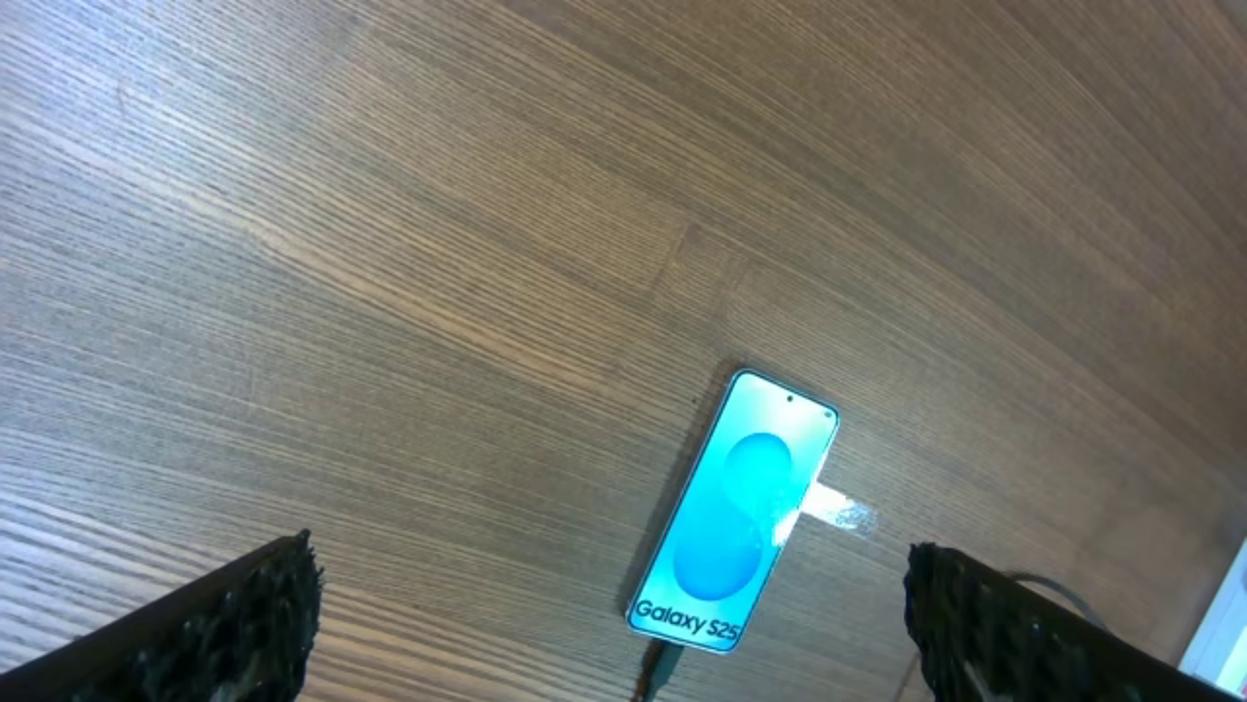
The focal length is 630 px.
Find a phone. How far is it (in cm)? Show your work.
Pixel: (772, 431)
Opposite edges: (677, 643), (791, 388)
Span in the image = sqrt((791 - 677)^2 + (643 - 388)^2) = 279 px
Real span ≈ 14.6 cm
Distance = focal length * real span / span in the image = 630 * 14.6 / 279 = 33.0 cm
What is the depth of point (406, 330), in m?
0.273
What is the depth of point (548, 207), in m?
0.284
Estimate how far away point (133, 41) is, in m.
0.228
